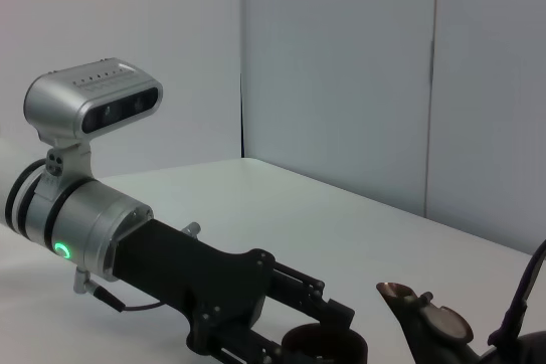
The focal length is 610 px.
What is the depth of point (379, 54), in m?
0.740
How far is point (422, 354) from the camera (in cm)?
29.2
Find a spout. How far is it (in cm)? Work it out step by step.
Position in the image: (437, 333)
Edges: (409, 347), (464, 320)
Size in the image = sqrt((464 - 409)**2 + (347 - 320)**2) = 61 px
True size ~ 2.9 cm
Distance from the camera = focal length * true size / size in the image = 610 * 2.9 / 61 = 29.0 cm
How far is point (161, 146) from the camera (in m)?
0.945
